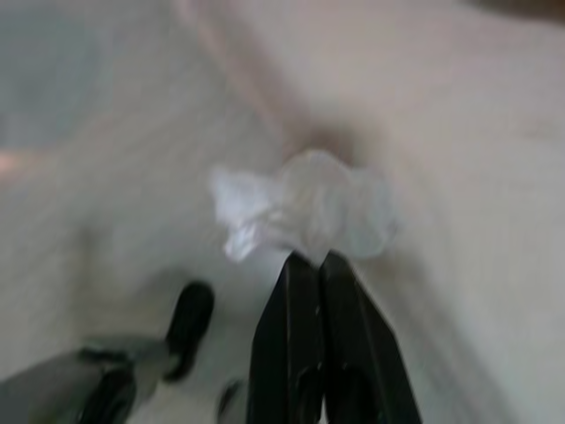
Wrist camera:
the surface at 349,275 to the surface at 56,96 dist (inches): 36.0
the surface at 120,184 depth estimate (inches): 29.7
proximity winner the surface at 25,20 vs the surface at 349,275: surface at 349,275
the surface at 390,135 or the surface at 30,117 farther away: surface at 30,117
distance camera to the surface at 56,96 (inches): 31.2
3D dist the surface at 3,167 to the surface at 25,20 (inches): 13.3
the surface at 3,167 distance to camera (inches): 31.3
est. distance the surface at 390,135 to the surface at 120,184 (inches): 27.3
